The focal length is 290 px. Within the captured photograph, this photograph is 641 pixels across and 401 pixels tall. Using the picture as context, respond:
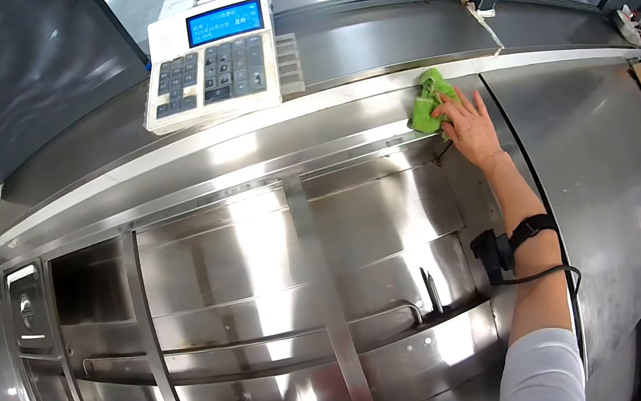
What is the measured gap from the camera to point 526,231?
26.7 cm

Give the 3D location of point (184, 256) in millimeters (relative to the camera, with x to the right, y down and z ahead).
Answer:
(-391, 166, 741)

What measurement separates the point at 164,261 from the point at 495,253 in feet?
2.749

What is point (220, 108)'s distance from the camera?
0.334 metres

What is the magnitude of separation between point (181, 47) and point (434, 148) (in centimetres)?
54.7

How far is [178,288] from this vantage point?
2.449ft

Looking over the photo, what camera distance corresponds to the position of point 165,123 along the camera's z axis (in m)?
0.329

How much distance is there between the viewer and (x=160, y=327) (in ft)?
2.511

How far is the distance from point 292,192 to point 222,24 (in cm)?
28.3

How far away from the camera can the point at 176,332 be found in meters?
0.770

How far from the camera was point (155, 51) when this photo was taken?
1.110 feet

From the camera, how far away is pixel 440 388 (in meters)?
0.497

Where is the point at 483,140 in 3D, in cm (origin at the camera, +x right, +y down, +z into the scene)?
(25.4, -9.1, 38.4)

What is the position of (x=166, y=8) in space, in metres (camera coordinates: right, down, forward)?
(-0.274, -0.331, 0.359)

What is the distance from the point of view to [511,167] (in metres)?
0.341

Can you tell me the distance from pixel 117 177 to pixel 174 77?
24.8 cm
